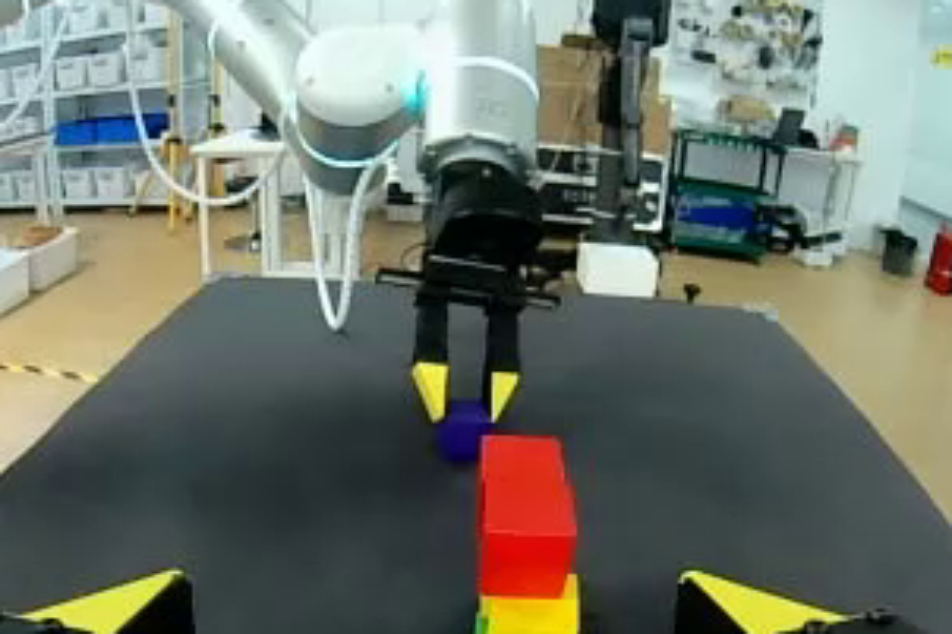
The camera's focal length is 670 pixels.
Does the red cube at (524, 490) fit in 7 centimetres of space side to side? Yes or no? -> yes
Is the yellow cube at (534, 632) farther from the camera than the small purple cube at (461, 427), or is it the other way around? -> the small purple cube
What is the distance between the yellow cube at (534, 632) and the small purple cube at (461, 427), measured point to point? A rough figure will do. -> roughly 25 centimetres
